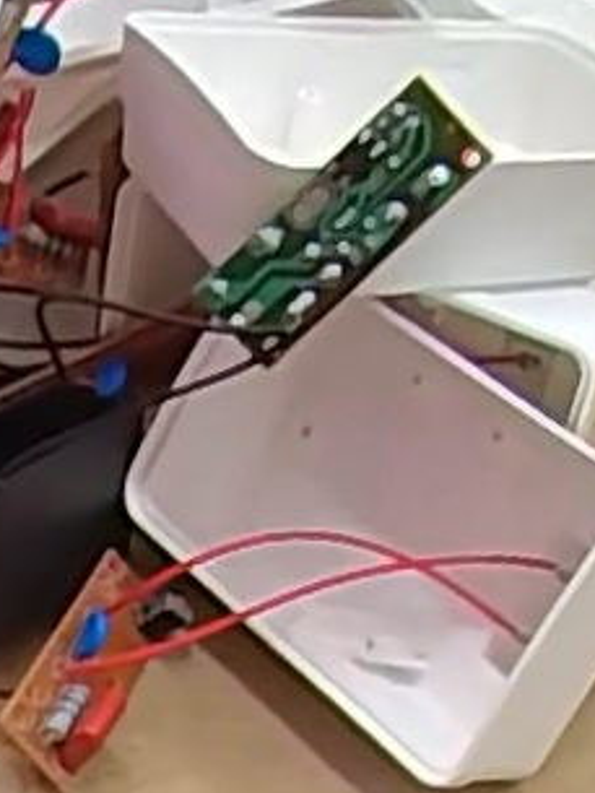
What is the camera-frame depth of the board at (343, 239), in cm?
24.3
